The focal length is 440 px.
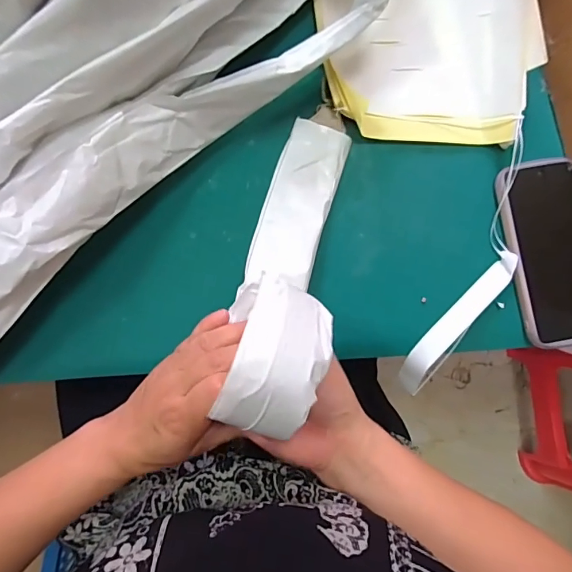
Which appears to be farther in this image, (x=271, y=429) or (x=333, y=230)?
(x=333, y=230)

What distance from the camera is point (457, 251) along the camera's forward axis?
1.370ft

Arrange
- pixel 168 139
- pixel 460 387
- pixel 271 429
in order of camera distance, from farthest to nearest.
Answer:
pixel 460 387 > pixel 168 139 > pixel 271 429

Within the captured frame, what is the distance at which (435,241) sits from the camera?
1.370 ft

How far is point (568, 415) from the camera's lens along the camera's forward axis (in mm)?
1261

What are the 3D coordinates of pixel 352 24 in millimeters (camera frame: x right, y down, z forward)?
(52, -204, 345)

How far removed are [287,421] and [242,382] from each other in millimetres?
38

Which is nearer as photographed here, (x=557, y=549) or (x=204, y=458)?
(x=557, y=549)

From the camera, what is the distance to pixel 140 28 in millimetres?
314

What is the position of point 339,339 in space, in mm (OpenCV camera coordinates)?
(47, 48, 392)

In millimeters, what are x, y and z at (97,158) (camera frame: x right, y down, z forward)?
(-135, -92, 317)

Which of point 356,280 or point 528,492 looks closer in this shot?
point 356,280

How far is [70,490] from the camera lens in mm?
296

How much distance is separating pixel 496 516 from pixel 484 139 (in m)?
0.317

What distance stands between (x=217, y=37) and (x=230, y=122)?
0.247 ft

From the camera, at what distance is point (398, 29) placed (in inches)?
16.09

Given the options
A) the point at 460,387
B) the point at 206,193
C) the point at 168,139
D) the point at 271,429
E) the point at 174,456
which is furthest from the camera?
the point at 460,387

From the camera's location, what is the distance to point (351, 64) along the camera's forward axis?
41.3 cm

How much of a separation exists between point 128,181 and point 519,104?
0.350 m

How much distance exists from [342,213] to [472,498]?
24.8 centimetres

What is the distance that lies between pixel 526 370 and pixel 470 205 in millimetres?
906

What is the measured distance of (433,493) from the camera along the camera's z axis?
305 millimetres

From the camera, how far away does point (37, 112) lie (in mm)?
293
